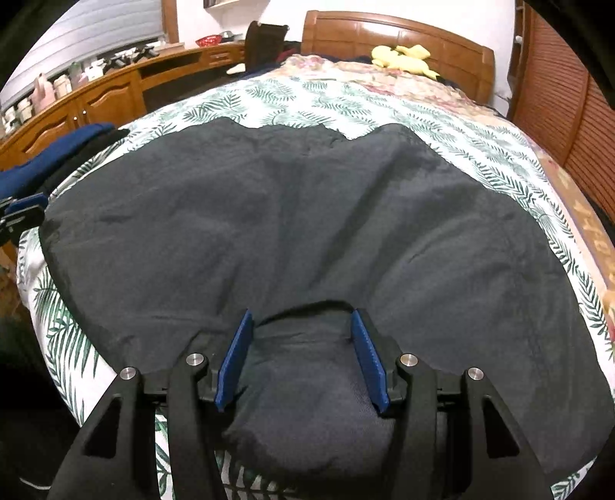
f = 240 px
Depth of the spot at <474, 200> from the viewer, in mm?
approx. 177 millimeters
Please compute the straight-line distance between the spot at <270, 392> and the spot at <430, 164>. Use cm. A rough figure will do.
approx. 23 centimeters
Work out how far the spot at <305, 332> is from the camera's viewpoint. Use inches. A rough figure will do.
approx. 5 inches
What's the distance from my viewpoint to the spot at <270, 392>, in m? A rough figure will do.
approx. 0.09 meters
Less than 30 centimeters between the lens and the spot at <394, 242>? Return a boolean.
true
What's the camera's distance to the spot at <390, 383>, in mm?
approx. 66 millimeters
